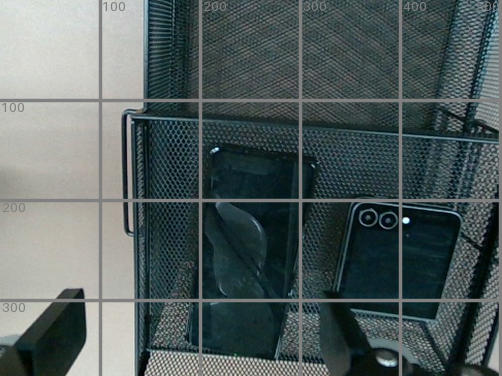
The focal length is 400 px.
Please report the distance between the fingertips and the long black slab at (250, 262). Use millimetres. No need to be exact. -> It's 117 millimeters.
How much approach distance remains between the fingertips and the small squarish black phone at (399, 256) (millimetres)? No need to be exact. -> Close to 95 millimeters.
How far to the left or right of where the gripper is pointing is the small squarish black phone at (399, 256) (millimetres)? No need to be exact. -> About 121 millimeters to the right.
